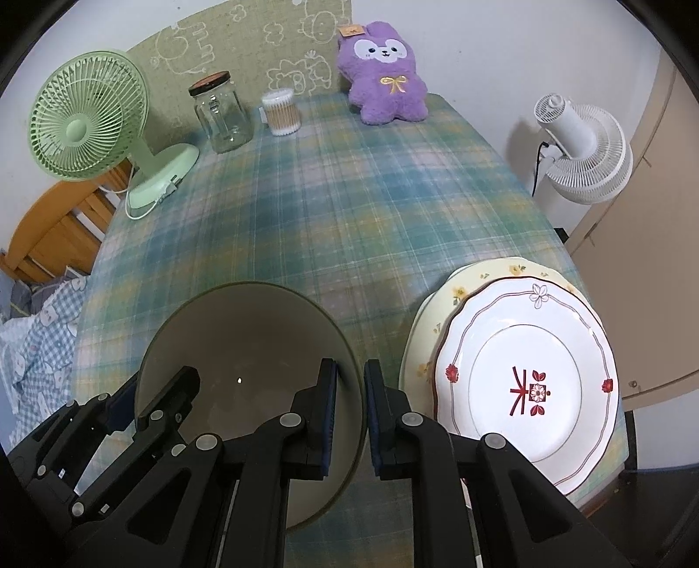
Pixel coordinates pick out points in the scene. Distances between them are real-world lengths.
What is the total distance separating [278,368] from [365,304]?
0.369 ft

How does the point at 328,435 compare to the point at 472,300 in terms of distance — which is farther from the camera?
the point at 472,300

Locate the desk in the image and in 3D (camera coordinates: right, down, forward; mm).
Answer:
(350, 210), at (3, -101, 294)

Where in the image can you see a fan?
[88,118]

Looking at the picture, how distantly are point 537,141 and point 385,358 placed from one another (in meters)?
0.843

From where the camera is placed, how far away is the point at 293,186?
0.322m

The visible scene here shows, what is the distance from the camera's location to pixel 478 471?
61 millimetres

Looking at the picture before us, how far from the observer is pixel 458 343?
0.565ft

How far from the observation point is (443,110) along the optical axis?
40.0 cm

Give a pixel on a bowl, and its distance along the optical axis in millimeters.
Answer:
(245, 350), 153 millimeters

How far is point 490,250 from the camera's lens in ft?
0.843

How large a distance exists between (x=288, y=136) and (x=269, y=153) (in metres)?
0.054

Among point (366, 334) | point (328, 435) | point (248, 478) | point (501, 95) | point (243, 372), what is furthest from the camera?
point (501, 95)

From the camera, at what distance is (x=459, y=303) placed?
0.622ft

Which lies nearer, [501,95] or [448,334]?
[448,334]

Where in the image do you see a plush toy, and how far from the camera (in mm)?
[385, 79], 320 mm

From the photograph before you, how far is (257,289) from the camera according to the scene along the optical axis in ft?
0.448

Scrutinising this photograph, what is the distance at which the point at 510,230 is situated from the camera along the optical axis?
267mm

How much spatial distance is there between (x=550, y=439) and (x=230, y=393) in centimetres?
24.3

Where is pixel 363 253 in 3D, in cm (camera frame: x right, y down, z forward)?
(1.6, -4.6, 26.7)

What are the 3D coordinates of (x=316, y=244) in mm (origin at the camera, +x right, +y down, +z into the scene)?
(-33, -58, 277)

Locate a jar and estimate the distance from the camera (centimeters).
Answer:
(223, 114), 31.4 centimeters
